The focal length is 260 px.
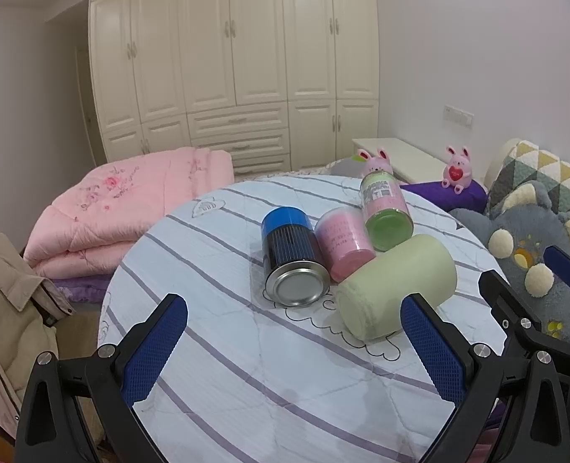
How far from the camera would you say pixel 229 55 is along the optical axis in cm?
153.9

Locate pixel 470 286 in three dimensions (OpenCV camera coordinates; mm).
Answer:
(221, 69, 247)

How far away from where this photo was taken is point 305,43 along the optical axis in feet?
5.13

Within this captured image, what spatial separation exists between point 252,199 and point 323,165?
180.4 centimetres

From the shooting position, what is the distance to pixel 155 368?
76 mm

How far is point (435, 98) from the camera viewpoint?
1.21 metres

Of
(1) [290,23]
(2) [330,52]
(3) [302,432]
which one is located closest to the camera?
(3) [302,432]

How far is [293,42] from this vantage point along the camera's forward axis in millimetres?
1553

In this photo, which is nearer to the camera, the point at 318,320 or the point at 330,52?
the point at 318,320

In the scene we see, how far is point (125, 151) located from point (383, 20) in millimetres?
2349

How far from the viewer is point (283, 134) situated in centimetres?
195.2

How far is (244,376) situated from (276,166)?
2005mm

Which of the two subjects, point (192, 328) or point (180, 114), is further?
point (180, 114)

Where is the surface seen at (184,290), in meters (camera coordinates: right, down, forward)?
(-0.120, 0.071, 0.286)

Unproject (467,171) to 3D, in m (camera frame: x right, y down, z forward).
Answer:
(0.637, -0.204, 0.719)

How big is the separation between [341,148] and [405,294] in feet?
6.82

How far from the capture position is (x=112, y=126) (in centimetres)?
163.0

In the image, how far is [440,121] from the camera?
1.23 metres

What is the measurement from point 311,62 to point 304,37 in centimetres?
21.8

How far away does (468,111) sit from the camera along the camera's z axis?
97.7 centimetres

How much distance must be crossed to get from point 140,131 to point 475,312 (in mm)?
2208

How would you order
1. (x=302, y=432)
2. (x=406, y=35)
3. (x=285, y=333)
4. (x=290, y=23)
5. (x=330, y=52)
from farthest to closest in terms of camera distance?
(x=330, y=52) > (x=290, y=23) > (x=406, y=35) > (x=285, y=333) > (x=302, y=432)

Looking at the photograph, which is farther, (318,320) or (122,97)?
(122,97)
